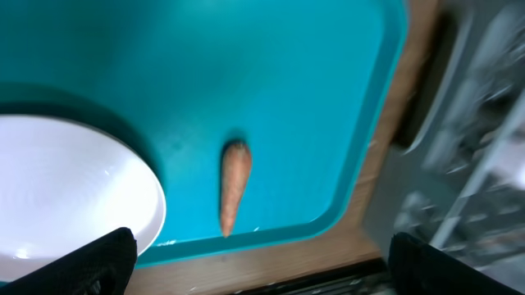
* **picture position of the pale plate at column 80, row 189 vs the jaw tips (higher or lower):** higher
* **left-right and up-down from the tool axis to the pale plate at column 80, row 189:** 163 mm to the left and 65 mm down
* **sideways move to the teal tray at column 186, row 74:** 62 mm to the left
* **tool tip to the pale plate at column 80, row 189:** 216 mm
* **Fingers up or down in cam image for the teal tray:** up
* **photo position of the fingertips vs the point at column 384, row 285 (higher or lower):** higher
